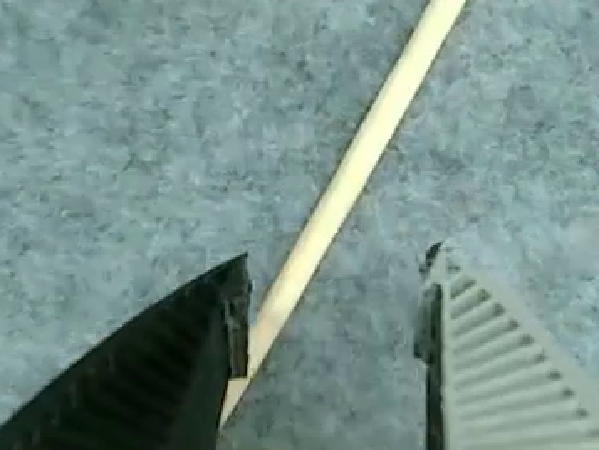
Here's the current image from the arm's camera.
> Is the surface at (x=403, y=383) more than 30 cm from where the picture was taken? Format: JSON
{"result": false}
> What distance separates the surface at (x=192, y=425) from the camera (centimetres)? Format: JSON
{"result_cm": 10.4}
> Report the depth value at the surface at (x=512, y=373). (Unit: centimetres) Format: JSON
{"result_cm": 10.0}
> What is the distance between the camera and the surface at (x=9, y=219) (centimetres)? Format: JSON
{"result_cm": 16.4}
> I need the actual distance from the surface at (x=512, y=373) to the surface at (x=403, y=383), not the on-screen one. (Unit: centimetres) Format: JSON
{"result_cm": 7.7}
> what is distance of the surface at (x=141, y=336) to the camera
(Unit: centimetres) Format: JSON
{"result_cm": 11.0}
